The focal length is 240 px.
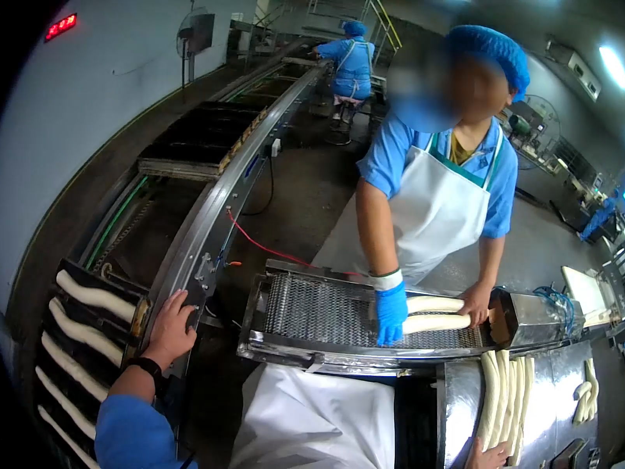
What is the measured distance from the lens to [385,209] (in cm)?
51.9

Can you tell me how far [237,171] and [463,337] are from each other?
95.2 centimetres

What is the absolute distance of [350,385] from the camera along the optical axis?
24.47 inches

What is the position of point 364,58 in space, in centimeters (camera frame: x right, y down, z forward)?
(47.9, -190.3, 203.3)

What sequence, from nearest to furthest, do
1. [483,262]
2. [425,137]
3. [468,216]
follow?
[425,137]
[468,216]
[483,262]

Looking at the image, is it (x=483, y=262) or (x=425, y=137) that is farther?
(x=483, y=262)

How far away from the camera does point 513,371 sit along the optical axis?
17.86 inches

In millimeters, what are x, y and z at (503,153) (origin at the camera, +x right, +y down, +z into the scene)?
(487, -218, 454)

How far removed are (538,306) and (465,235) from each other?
1.463 feet

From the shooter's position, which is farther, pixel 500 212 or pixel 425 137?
pixel 500 212

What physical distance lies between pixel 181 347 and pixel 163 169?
0.649 m

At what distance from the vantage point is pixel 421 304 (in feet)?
2.112

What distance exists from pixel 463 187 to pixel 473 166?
57 mm

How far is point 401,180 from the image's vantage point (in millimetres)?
518

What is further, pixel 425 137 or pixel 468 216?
pixel 468 216

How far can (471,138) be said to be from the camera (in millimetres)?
446

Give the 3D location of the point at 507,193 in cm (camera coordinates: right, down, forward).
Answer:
(53.7, -12.0, 49.9)

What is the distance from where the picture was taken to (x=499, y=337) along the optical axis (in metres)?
0.534

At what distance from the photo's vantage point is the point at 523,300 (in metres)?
0.530

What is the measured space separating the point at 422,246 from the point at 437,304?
19.4 cm

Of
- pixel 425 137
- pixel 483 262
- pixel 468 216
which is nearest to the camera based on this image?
pixel 425 137

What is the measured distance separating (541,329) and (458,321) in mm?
366

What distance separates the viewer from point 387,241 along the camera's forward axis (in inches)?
20.57
